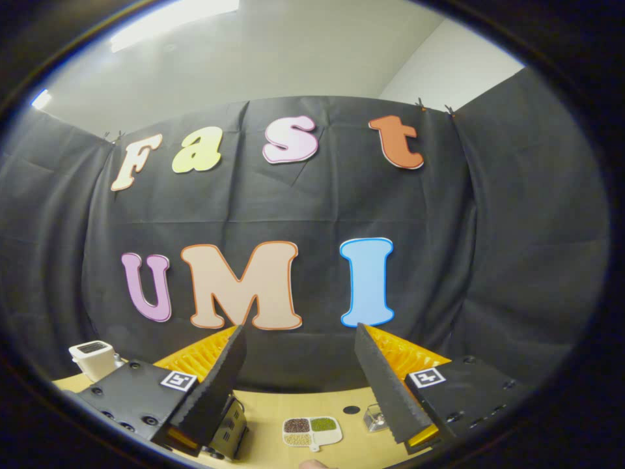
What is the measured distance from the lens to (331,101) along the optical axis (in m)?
0.737

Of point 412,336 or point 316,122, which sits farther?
point 316,122

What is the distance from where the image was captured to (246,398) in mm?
503

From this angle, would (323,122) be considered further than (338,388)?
Yes

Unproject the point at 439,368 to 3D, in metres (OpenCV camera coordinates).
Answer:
(0.056, 0.065, 0.062)

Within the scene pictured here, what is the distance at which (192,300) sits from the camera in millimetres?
592

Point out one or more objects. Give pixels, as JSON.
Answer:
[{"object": "toaster oven", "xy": [228, 426]}, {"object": "light wooden table", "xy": [273, 417]}, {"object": "white toaster-like appliance", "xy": [92, 358]}, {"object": "small clear container", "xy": [374, 417]}, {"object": "small white divided dish", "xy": [312, 432]}]

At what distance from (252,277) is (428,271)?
564 mm

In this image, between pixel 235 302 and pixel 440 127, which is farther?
pixel 440 127

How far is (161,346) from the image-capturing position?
1.853ft

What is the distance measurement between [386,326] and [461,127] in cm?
99.2

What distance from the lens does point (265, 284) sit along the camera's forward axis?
1.968ft

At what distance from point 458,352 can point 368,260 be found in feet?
2.041

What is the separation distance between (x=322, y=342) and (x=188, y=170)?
2.730 ft

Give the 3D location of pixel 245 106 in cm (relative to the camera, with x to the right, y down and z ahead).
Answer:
(-27.7, -63.5, 72.8)

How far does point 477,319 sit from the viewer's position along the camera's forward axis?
1.815ft

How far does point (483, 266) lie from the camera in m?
0.586

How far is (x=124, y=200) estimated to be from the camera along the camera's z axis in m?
0.650
